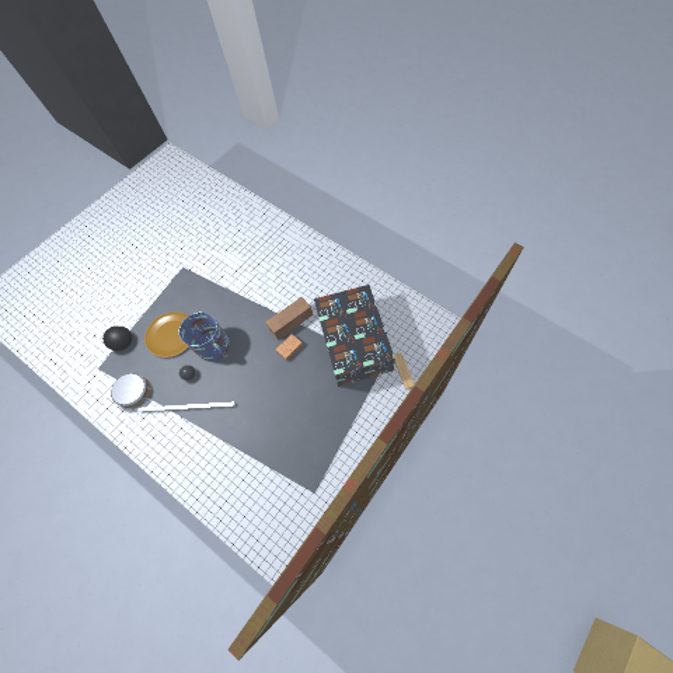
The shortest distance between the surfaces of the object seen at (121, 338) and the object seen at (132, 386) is 7.2 centimetres.
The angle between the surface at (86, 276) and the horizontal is 0°.
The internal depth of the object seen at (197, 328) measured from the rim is 10.2 centimetres.
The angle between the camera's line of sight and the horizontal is 65°.
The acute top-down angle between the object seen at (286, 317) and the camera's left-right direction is 38°.
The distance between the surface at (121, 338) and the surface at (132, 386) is 12.9 centimetres.
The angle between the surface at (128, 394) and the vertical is 89°.
